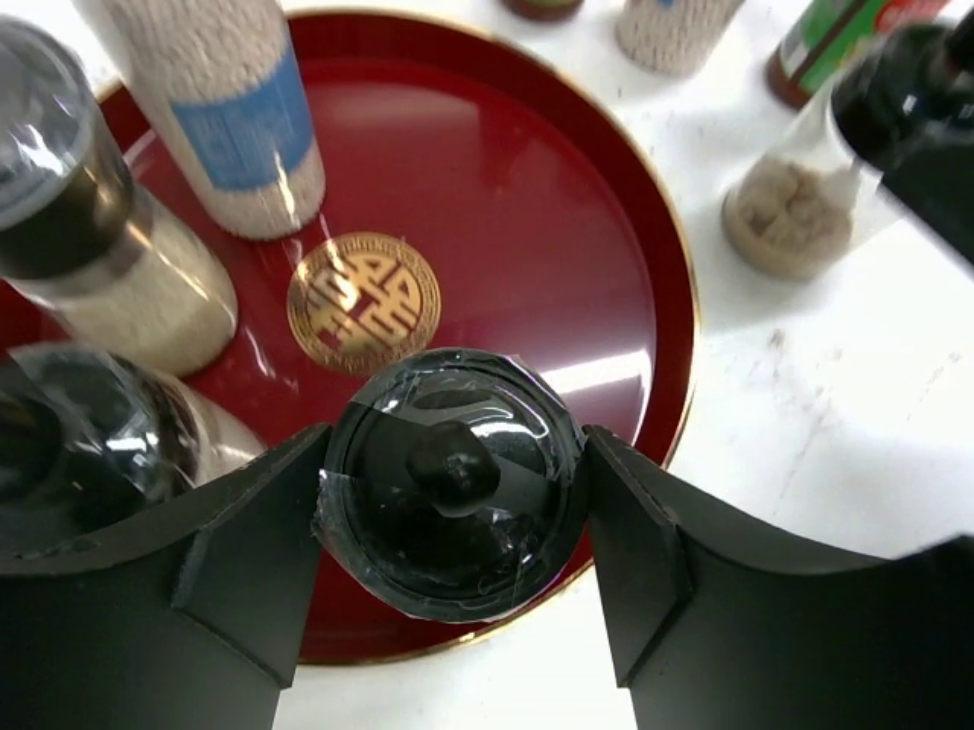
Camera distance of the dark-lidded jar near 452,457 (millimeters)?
The camera is 117 mm from the dark-lidded jar near 452,457.
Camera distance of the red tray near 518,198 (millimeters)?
The camera is 299 mm from the red tray near 518,198.
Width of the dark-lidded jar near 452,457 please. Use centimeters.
The dark-lidded jar near 452,457: about 6.0 cm.
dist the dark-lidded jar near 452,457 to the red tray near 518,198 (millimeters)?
Estimated: 211 mm.
